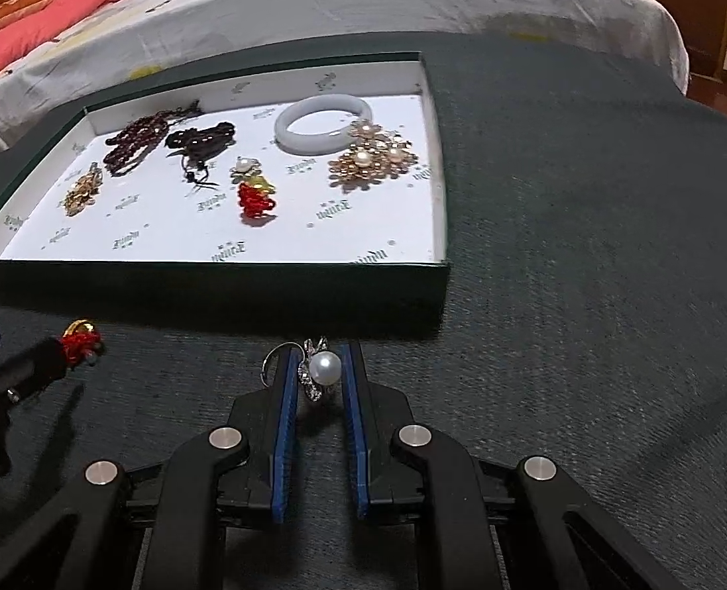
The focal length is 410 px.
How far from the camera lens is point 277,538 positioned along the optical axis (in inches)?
4.64

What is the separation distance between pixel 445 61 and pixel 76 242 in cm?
36.4

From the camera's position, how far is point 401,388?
0.149 meters

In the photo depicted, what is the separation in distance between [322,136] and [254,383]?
0.159m

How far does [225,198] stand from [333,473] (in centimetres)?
16.9

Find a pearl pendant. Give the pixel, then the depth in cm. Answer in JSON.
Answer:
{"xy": [323, 370], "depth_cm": 12.7}

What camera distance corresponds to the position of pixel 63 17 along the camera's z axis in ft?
2.886

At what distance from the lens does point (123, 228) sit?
0.730 ft

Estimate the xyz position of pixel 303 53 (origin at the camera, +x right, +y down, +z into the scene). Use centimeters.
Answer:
(-6.6, -28.5, 41.6)

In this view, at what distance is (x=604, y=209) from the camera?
194 millimetres

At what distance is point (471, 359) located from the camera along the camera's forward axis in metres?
0.153

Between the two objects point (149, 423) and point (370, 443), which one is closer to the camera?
point (370, 443)

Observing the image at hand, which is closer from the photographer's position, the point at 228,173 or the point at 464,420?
the point at 464,420

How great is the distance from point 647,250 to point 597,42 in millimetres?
436

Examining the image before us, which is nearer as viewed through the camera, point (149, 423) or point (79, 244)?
point (149, 423)

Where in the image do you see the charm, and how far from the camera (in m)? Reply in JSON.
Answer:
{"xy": [79, 341], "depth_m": 0.161}

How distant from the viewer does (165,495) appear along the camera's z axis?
0.060 meters

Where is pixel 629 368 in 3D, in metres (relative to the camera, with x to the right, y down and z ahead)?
(0.110, 0.032, 0.140)

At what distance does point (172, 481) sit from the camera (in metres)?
0.064
